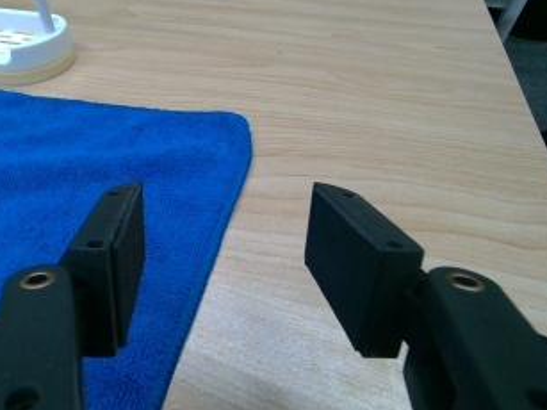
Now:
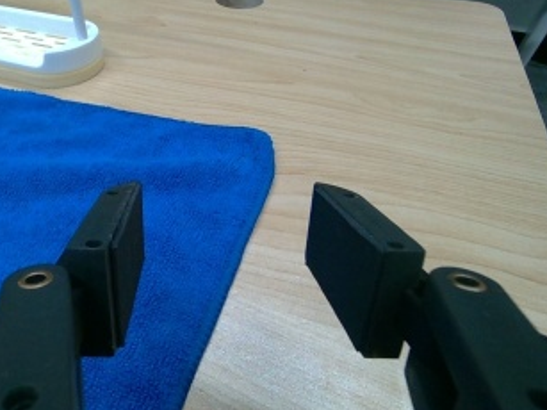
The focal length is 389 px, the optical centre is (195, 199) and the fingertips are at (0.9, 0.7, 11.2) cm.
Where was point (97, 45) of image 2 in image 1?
[66, 39]
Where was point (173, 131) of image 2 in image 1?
[147, 120]
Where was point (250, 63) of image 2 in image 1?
[224, 48]
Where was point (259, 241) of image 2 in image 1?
[238, 225]
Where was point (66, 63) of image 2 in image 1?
[35, 58]
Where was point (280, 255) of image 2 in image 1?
[260, 238]
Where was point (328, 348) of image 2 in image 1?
[313, 329]
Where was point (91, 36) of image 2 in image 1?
[59, 30]
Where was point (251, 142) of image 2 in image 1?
[227, 126]
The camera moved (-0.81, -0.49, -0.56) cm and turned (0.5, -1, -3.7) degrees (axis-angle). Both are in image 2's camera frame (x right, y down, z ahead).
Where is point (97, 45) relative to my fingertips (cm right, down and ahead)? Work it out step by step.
Match in image 1: (66, 39)
Lens distortion: small
With the camera's turn undone = (66, 39) rotated by (-0.5, 1, 3.7) degrees = (84, 36)
Parallax in x = 84 - 97 = -13 px
Pixels from centre = 84 - 195 = -111 px
Depth = (focal length × move right - pixels from centre × move ahead) / parallax = (389 × (-0.81) - (-111) × (-0.56)) / (-13) = (-315.09 - 62.16) / (-13) = -377.25 / (-13) = 29.0 cm
Right of the camera ≈ -7.4 cm
Down from the camera ≈ -11.6 cm
Offset = (right, down, depth) - fingertips = (-7.4, -11.6, 29.0) - (0.9, 0.7, 11.2) = (-8.3, -12.3, 17.8) cm
Between the fingers? no
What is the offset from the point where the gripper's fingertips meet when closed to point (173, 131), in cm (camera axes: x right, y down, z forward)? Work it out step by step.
Match in image 1: (147, 120)
Lens distortion: small
With the camera's turn undone = (147, 120) rotated by (-0.5, 1, 3.7) degrees = (159, 121)
Parallax in x = 159 - 173 = -14 px
Pixels from centre = 159 - 195 = -36 px
Depth = (focal length × move right - pixels from centre × move ahead) / parallax = (389 × (-0.81) - (-36) × (-0.56)) / (-14) = (-315.09 - 20.16) / (-14) = -335.25 / (-14) = 23.9 cm
Right of the camera = (x - centre x) × depth / focal length = (173 - 195) × 23.9 / 389 = -1.4 cm
Down from the camera = (y - centre y) × depth / focal length = (131 - 199) × 23.9 / 389 = -4.2 cm
Offset = (right, down, depth) - fingertips = (-1.4, -4.2, 23.9) - (0.9, 0.7, 11.2) = (-2.3, -4.9, 12.7) cm
Between the fingers? no
